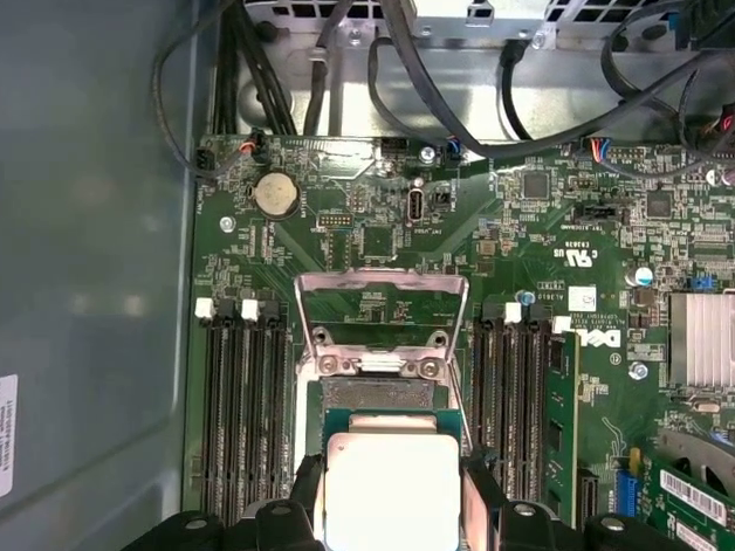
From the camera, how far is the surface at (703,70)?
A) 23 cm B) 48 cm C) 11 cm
A

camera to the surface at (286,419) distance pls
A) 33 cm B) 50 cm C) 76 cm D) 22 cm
D

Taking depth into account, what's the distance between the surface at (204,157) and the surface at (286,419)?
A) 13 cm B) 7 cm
A

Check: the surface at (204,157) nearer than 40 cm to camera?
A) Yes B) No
A

